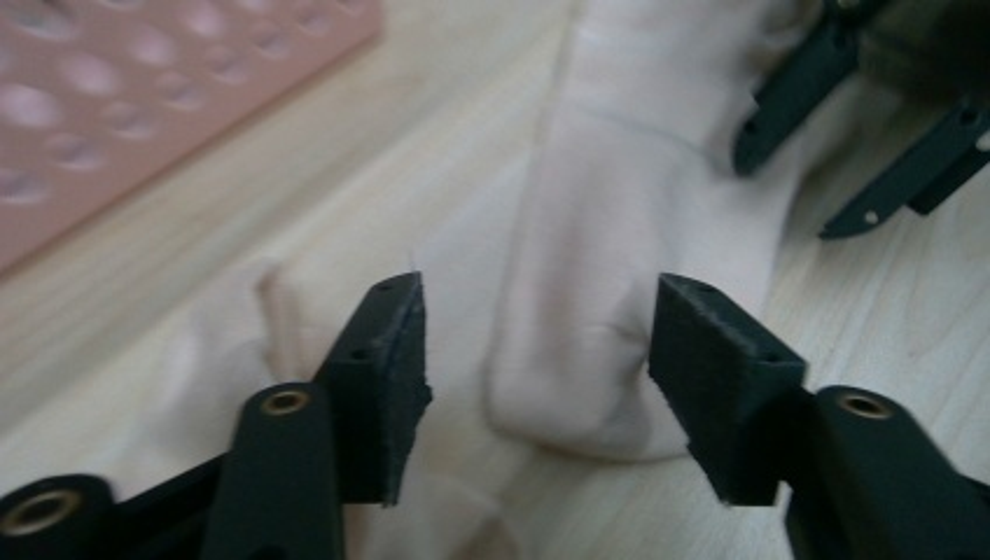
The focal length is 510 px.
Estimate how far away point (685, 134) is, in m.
0.165
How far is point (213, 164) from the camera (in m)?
0.157
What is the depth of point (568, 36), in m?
0.186
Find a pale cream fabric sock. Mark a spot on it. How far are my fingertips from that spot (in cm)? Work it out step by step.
Where the fingertips would meet: pixel (538, 313), depth: about 11.4 cm
Pale cream fabric sock: pixel (640, 208), depth: about 15.2 cm
Ahead = object depth - fingertip depth = 15.2 - 11.4 = 3.8 cm
Right of the fingertips: about 3.4 cm
Down from the fingertips: about -2.9 cm
Total distance = sqrt(ahead^2 + right^2 + down^2) = sqrt(3.8^2 + 3.4^2 + (-2.9)^2) = 5.9 cm
